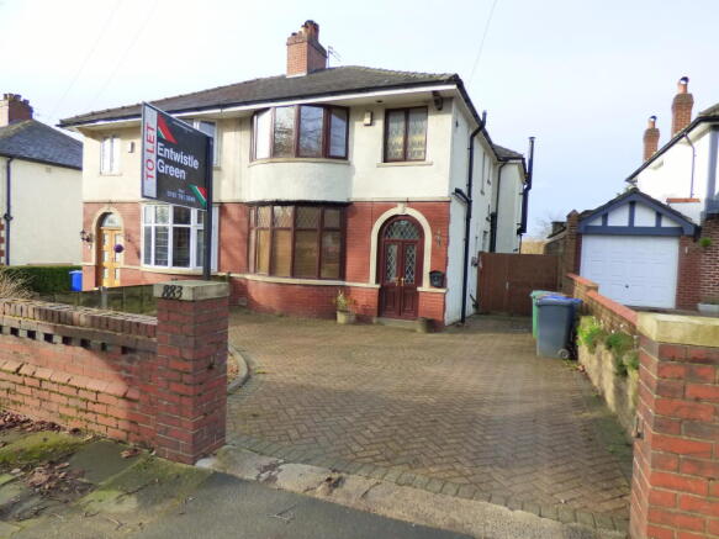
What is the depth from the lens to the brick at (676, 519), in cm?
197.9
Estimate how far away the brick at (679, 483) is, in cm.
197.1
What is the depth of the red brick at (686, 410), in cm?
195.5
